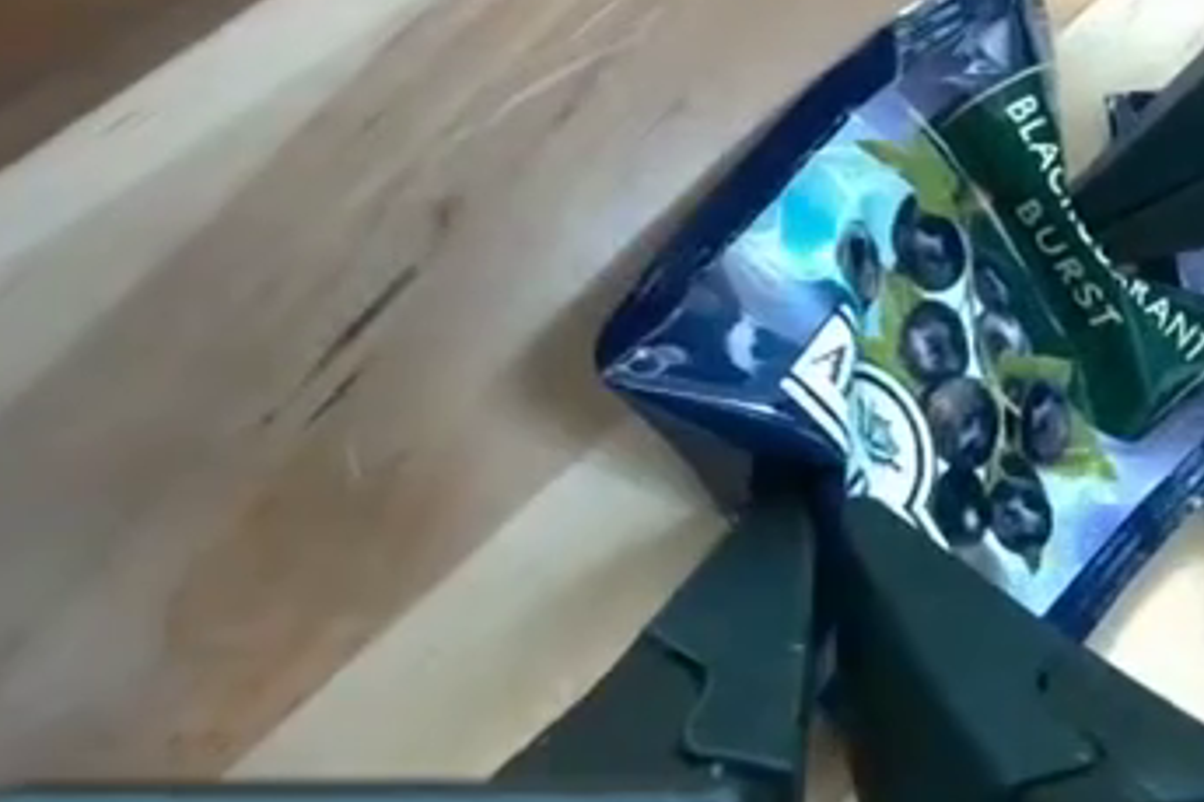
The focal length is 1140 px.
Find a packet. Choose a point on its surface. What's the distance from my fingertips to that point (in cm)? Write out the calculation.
Where the fingertips would meet: at (838, 558), depth ≈ 11.0 cm
Packet: at (883, 327), depth ≈ 11.4 cm
Ahead = object depth - fingertip depth = 11.4 - 11.0 = 0.4 cm
Right of the fingertips ≈ 0.5 cm
Down from the fingertips ≈ -2.2 cm
Distance = √(ahead² + right² + down²) = √(0.4² + 0.5² + (-2.2)²) = 2.3 cm
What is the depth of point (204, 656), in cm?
9.5
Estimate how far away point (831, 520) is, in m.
0.100
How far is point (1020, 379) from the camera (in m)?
0.122
